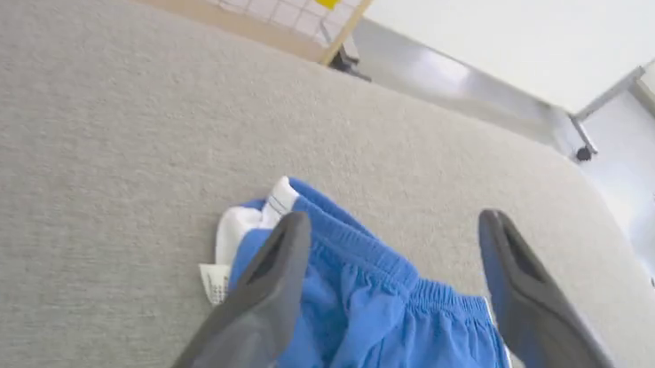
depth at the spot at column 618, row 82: 1.5 metres.
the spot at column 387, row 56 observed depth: 1.2 metres.
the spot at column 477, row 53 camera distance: 1.3 metres.
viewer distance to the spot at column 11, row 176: 0.2 metres.
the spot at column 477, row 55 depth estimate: 1.3 metres.
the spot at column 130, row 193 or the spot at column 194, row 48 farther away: The spot at column 194, row 48.
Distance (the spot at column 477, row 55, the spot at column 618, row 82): 0.6 metres.
